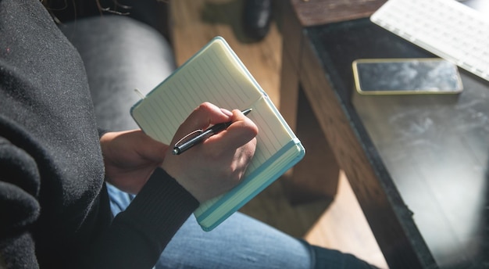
Give me the depth of the spiral-free notepad located at (x=229, y=95).
1. 938 millimeters 2. 485 millimeters

1.

What's the camera's distance to point (x=48, y=138)?
1. 805 millimeters 2. 1511 millimeters

1.

Does the camera see the smartphone located at (x=406, y=76) at a greater distance than the table leg located at (x=315, y=145)?
1. Yes 2. No

2.

For this image, determine the depth of the black pen located at (x=203, y=135).
1. 439 millimeters 2. 888 millimeters 3. 216 millimeters

2.

What is the distance between the table leg located at (x=315, y=145) and the smartphone located at (x=406, y=76), measured point to point?
1. 341 millimeters 2. 662 millimeters

1.

